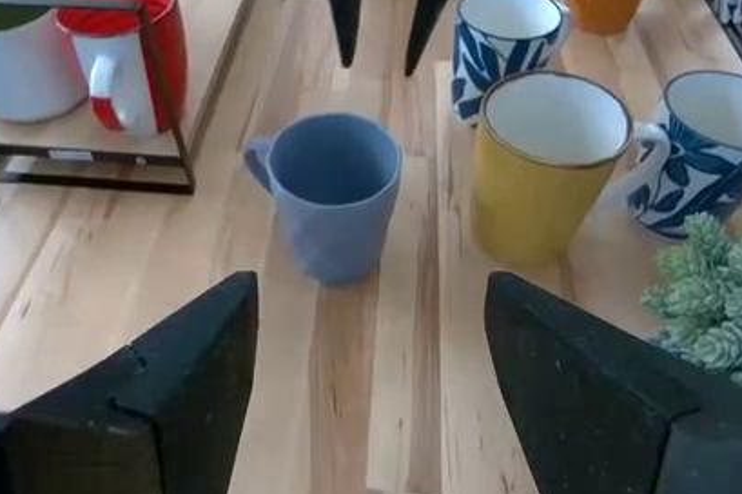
Operator: To look directly at the red mug at pixel [127, 102], should a person sharing the camera's viewpoint turn right or left?
Robot: Left
Operator: If a person described the floral white mug at pixel [732, 122] as being to the left of the red mug at pixel [127, 102] here, did they make an error?
Robot: Yes
Operator: If the blue-grey mug at pixel [329, 166] tows the floral white mug at pixel [732, 122] behind it, which way is the pair heading in the image, left or right?
Robot: Left
Operator: If a grasp were aimed at the exact centre of this view, on which side of the gripper would the yellow mug at pixel [559, 129] be, right or left?
Robot: Right
